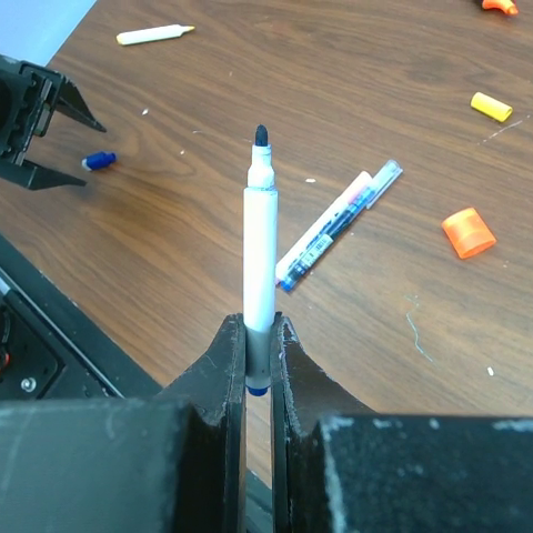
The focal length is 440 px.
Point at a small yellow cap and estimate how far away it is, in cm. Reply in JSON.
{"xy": [490, 107], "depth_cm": 35.0}
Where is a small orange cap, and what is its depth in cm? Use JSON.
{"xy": [468, 231], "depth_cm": 31.9}
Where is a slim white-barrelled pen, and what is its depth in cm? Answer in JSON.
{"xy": [259, 244], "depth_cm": 12.1}
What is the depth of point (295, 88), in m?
0.437
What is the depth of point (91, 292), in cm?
44.5
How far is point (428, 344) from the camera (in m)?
0.319
